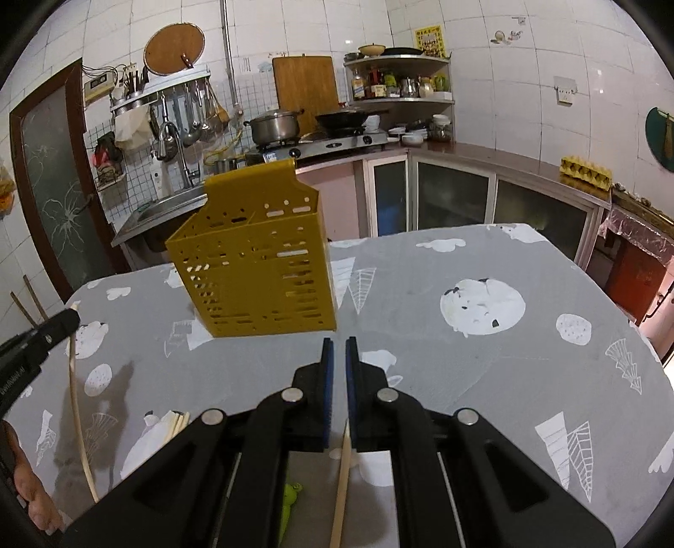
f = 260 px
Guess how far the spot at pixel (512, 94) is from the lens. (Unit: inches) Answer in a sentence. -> The distance between the camera and the spot at pixel (512, 94) comes out to 39.9 inches.
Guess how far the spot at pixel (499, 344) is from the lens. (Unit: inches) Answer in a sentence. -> The distance between the camera and the spot at pixel (499, 344) comes out to 8.6 inches.
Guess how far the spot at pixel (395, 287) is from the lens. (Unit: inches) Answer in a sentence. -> The distance between the camera and the spot at pixel (395, 287) comes out to 12.3 inches.
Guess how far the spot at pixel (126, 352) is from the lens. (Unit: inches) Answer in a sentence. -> The distance between the camera and the spot at pixel (126, 352) comes out to 10.1 inches.
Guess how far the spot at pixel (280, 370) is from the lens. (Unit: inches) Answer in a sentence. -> The distance between the camera and the spot at pixel (280, 370) comes out to 9.2 inches.
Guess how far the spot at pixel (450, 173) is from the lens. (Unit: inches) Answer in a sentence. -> The distance between the camera and the spot at pixel (450, 173) comes out to 46.4 inches.
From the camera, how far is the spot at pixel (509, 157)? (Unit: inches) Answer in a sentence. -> From the lens, the spot at pixel (509, 157) is about 42.7 inches away.
